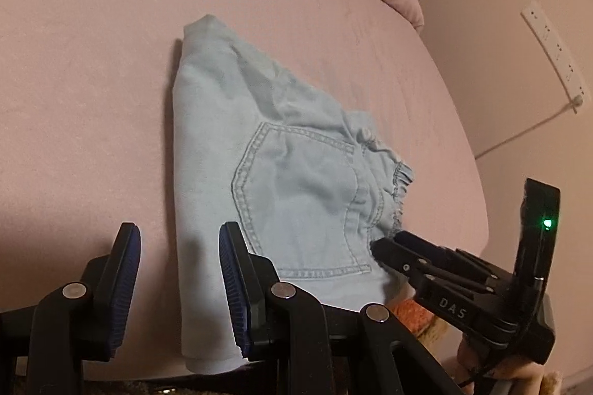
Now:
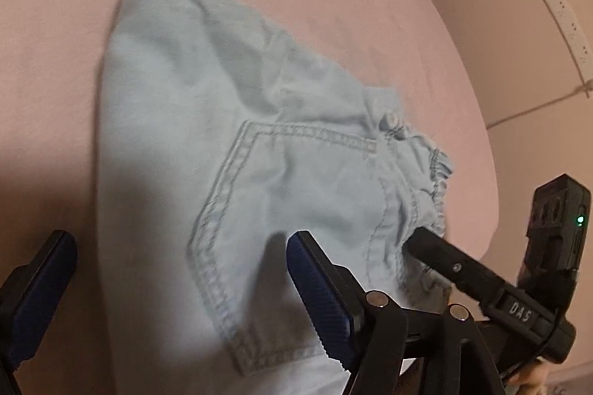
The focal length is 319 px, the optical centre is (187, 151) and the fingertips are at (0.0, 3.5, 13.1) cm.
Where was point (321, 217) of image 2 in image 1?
[310, 184]
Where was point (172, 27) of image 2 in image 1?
[219, 63]
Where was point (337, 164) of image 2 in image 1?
[321, 154]
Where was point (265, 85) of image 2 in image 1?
[275, 101]
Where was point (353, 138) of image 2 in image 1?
[334, 140]
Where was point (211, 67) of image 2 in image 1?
[242, 89]
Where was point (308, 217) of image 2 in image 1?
[301, 183]
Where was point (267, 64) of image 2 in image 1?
[276, 89]
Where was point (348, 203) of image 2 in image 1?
[329, 179]
